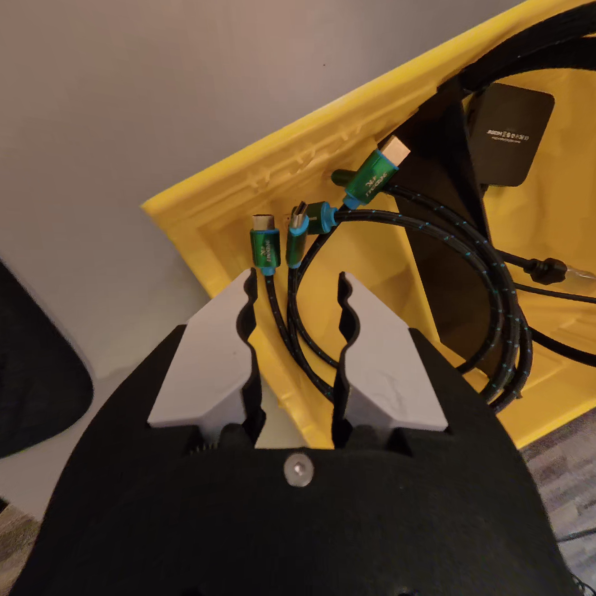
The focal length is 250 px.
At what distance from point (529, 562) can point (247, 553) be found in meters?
0.047

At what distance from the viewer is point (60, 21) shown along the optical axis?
5.58 inches

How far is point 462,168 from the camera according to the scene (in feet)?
0.412

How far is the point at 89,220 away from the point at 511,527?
0.241 meters

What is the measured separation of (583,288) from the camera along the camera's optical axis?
20.9 cm

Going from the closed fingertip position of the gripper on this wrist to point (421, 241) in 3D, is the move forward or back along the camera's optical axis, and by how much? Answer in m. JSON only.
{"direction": "forward", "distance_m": 0.038}

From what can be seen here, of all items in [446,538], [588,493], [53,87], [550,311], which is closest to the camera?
[446,538]

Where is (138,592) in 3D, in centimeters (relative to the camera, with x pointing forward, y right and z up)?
(3.6, -2.3, -4.3)

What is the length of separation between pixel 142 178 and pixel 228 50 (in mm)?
99

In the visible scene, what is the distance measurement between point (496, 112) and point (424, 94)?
104 millimetres

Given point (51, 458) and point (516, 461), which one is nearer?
point (516, 461)

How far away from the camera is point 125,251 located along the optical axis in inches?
7.12

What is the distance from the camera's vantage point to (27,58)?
0.471 feet

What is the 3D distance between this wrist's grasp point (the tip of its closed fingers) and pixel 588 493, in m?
2.819

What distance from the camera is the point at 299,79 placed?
0.169 meters

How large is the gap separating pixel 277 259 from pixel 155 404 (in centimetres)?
12.3

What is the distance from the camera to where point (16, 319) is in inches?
6.67

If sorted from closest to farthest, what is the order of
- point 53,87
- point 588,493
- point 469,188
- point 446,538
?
point 446,538 < point 469,188 < point 53,87 < point 588,493

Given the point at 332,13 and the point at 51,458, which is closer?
the point at 332,13

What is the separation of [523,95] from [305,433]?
0.937 ft

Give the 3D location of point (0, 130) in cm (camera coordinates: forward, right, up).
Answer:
(15.1, -17.9, 10.1)

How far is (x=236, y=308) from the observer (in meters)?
0.100

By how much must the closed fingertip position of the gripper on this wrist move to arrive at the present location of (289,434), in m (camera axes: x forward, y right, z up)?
(0.099, -0.009, -0.152)

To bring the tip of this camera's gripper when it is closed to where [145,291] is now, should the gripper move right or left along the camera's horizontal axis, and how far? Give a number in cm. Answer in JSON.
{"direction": "left", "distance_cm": 11.7}

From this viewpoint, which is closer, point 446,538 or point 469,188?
point 446,538

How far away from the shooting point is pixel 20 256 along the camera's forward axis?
171mm

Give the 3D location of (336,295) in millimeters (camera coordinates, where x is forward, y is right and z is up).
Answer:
(215, 33, 2)
